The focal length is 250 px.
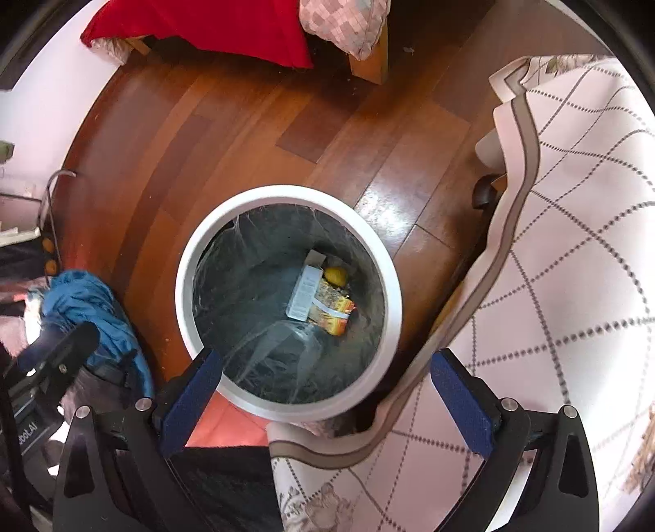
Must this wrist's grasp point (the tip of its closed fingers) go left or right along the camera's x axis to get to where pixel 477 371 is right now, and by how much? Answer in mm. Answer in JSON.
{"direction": "right", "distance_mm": 95}

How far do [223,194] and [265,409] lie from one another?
49.6 cm

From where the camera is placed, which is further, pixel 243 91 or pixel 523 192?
pixel 243 91

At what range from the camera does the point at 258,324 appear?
15.69 inches

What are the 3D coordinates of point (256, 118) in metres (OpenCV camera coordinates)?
(-0.178, -0.408, 0.537)

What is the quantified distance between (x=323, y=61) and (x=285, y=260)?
1.861 ft

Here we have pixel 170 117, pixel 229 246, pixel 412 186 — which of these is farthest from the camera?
pixel 170 117

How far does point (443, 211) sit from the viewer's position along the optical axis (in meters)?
0.461

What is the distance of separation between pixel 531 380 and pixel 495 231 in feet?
0.583

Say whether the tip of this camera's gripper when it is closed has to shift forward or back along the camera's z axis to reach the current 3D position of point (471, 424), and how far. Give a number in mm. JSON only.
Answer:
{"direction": "back", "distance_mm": 65}

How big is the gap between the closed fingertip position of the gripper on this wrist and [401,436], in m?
0.104

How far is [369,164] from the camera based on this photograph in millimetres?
489

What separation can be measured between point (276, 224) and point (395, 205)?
27.5cm

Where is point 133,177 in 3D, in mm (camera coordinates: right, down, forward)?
(-654, -344, 626)

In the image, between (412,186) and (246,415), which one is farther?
(246,415)

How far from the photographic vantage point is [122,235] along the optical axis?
0.632 m

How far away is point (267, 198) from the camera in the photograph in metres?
0.245

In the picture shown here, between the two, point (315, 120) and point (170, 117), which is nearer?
point (315, 120)

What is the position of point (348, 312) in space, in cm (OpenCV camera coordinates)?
(3.8, 5.6, 42.0)

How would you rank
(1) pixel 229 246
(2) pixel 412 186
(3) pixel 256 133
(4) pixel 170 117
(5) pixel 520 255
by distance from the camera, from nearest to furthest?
(5) pixel 520 255
(1) pixel 229 246
(2) pixel 412 186
(3) pixel 256 133
(4) pixel 170 117

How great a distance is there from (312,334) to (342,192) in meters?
0.291

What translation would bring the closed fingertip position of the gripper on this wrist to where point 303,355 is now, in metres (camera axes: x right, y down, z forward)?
(-0.037, 0.087, 0.261)

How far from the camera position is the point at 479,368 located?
131mm

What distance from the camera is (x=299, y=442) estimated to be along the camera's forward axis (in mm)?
236

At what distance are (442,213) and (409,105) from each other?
27.5 centimetres

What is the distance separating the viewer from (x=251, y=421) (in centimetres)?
54.7

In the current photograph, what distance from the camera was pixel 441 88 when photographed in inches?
17.69
